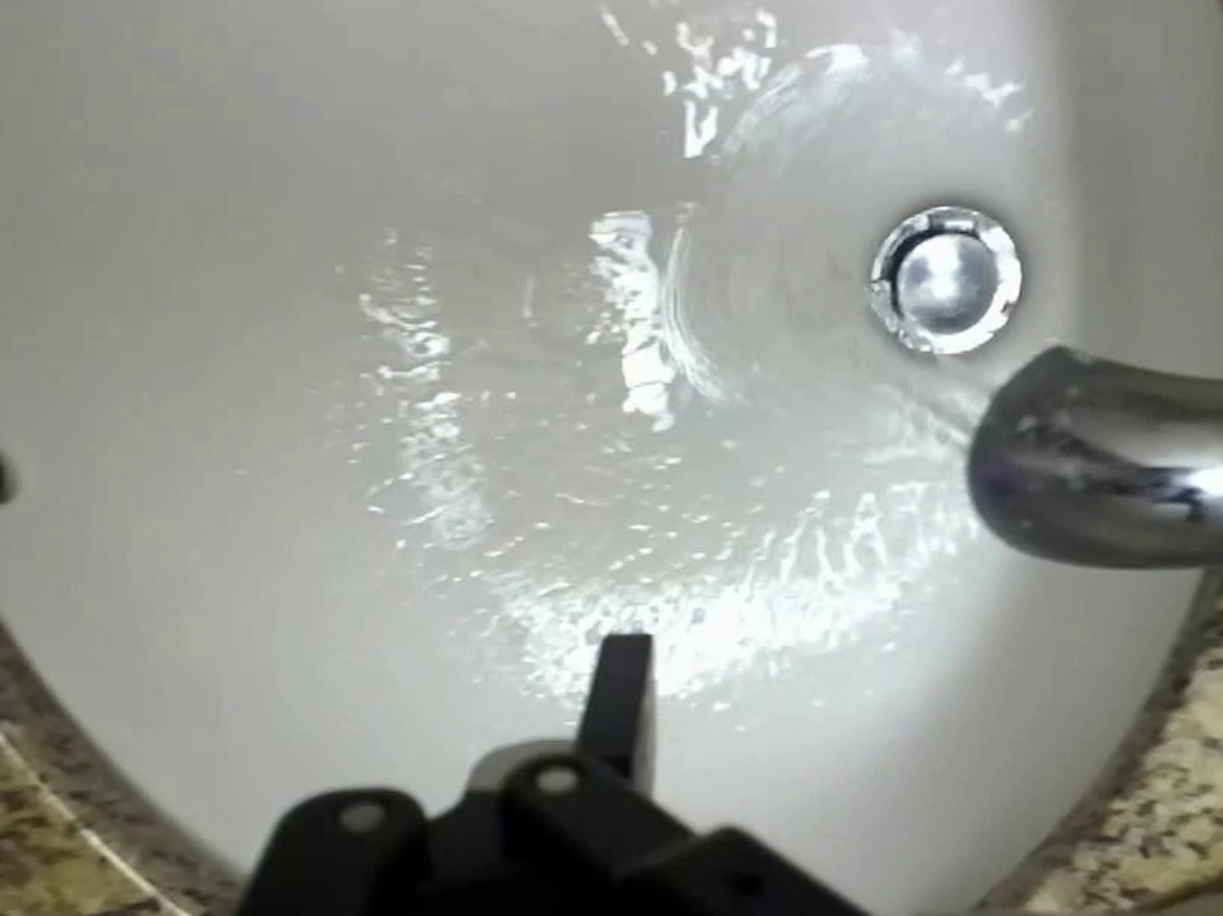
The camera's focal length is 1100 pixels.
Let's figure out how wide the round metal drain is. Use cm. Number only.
5.5

